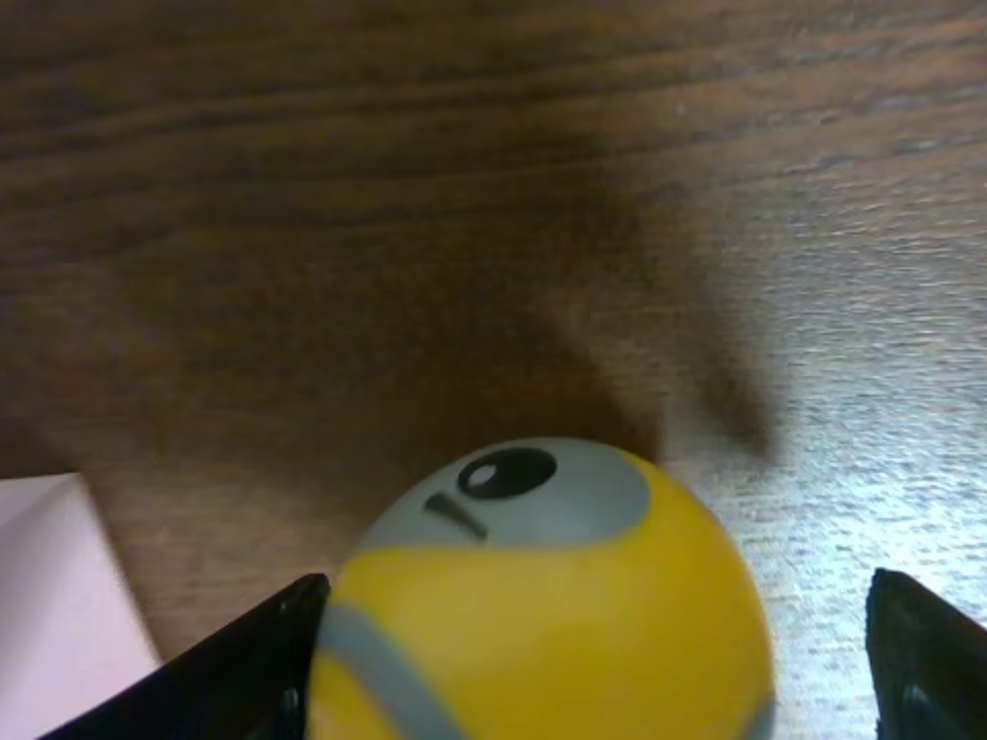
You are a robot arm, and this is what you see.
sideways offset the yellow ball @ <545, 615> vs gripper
Best guess: 4 mm left.
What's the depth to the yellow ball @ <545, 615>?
Depth: 67 mm.
